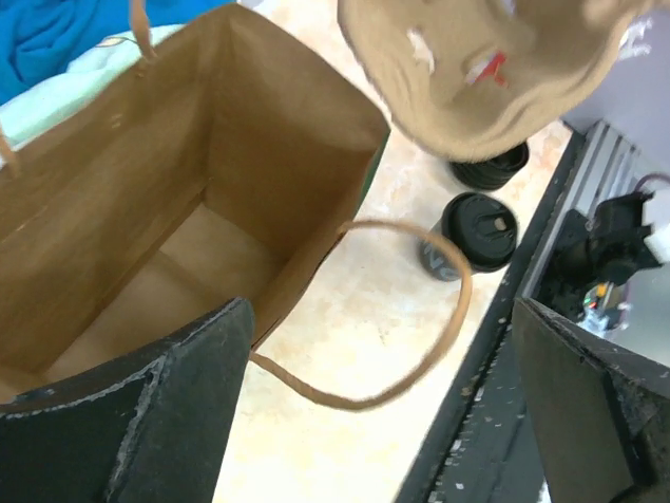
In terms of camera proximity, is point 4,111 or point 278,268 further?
point 278,268

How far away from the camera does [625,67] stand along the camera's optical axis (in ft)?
2.163

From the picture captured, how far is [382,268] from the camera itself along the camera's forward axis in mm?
528

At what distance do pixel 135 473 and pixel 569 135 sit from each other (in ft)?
2.564

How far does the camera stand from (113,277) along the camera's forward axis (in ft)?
1.291

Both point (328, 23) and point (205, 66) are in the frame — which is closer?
point (205, 66)

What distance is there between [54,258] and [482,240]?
35.5 centimetres

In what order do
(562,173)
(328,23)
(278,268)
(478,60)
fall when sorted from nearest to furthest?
(478,60), (278,268), (328,23), (562,173)

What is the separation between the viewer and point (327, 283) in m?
0.504

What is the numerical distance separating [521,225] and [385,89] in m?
0.483

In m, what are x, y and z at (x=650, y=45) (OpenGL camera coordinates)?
(0.461, 0.301, -0.618)

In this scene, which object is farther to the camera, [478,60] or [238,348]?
[478,60]

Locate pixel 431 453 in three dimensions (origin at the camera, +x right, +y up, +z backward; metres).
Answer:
(0.102, -0.214, -0.473)

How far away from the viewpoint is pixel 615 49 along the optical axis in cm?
17.4

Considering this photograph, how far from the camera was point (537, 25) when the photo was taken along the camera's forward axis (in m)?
0.194

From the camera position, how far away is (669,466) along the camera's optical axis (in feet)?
0.211

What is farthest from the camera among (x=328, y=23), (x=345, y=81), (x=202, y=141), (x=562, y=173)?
(x=562, y=173)

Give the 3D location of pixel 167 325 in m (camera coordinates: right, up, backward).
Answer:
(-0.156, -0.070, -0.445)

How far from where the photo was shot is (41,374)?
0.391 m

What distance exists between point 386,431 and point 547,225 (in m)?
0.375

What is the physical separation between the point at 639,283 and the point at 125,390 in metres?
0.729

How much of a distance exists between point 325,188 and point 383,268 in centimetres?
21.3

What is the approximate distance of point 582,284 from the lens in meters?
0.557
